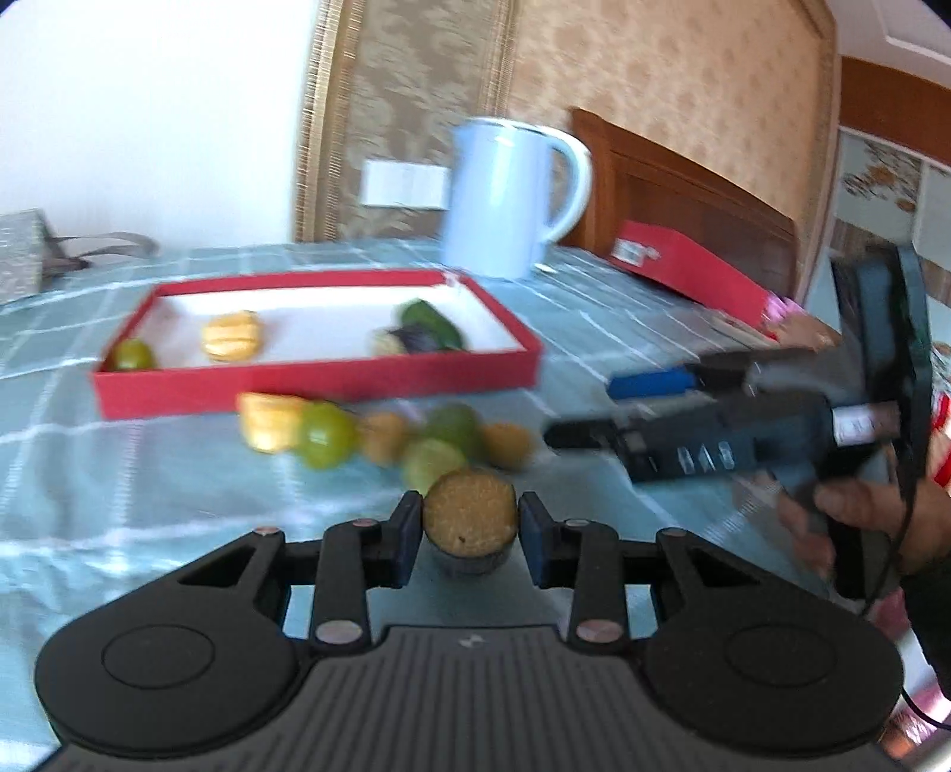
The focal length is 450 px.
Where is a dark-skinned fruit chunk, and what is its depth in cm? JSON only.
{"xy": [470, 523], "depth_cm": 13.0}
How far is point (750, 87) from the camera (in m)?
1.209
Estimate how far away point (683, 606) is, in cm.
6.4
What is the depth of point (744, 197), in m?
1.401
